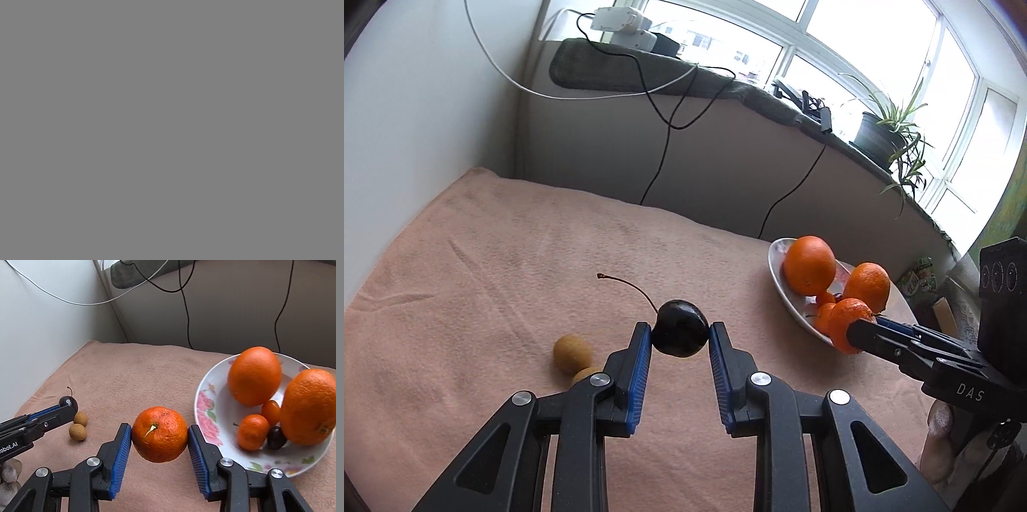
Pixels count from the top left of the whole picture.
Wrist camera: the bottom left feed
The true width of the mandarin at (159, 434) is four centimetres.
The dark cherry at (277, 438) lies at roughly fourteen centimetres from the camera.
